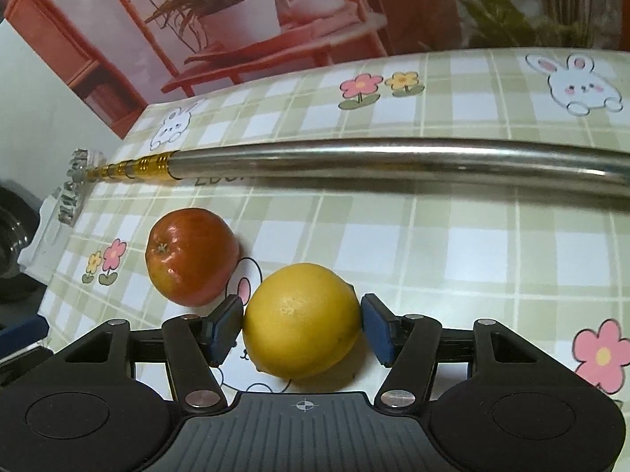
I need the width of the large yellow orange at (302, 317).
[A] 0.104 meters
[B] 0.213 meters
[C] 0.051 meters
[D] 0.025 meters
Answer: C
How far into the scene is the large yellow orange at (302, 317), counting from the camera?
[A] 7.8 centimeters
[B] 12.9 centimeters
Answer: B
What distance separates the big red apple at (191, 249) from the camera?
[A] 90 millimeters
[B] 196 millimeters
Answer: B
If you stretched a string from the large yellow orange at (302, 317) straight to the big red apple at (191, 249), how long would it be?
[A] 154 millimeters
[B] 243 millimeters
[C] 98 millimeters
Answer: C
